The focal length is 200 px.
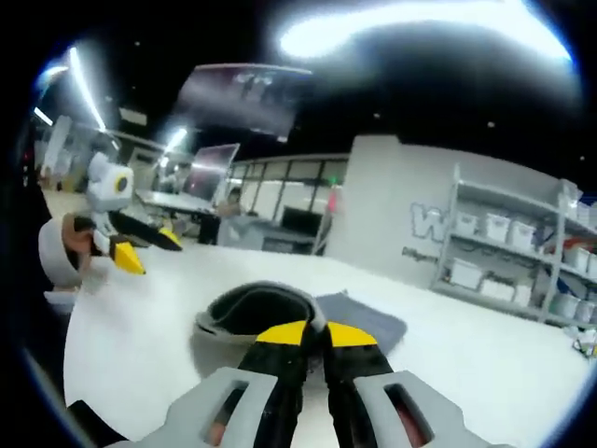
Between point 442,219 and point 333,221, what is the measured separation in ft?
5.530

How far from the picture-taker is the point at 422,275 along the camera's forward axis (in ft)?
7.744

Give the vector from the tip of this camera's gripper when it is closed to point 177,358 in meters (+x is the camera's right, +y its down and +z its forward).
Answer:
(-0.153, 0.079, 0.013)

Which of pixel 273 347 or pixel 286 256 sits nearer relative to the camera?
pixel 273 347

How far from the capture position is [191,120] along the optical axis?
621mm

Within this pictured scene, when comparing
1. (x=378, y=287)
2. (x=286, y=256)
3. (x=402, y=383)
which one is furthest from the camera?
(x=286, y=256)

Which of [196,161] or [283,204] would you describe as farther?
[283,204]

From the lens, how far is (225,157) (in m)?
0.624

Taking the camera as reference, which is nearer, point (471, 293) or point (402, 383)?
point (402, 383)

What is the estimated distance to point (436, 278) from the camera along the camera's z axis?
1739mm

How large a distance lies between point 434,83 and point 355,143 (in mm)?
1797

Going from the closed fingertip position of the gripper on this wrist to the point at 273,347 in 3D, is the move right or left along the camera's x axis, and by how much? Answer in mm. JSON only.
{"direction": "left", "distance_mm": 28}

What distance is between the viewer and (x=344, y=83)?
2101 millimetres

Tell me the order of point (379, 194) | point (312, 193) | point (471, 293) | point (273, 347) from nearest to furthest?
point (273, 347) < point (471, 293) < point (379, 194) < point (312, 193)

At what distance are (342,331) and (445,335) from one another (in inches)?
16.97

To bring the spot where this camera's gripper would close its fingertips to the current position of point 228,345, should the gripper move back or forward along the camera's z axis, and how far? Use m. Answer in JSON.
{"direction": "forward", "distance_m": 0.072}

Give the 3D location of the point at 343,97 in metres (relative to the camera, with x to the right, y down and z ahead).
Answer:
(0.472, -1.989, 2.415)

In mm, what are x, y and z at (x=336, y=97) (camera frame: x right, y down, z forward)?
(367, -2023, 2468)

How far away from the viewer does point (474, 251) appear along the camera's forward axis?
1.942m

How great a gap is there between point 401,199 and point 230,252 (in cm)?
263.4

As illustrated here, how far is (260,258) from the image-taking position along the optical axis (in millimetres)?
714

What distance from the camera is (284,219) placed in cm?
415.6

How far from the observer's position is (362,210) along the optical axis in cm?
295.3

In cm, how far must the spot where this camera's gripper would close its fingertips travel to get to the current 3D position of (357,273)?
81.0

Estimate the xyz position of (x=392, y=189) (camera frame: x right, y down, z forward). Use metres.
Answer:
(1.212, -0.634, 2.771)

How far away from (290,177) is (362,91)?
2.883 m

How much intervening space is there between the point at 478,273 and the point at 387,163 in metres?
2.061
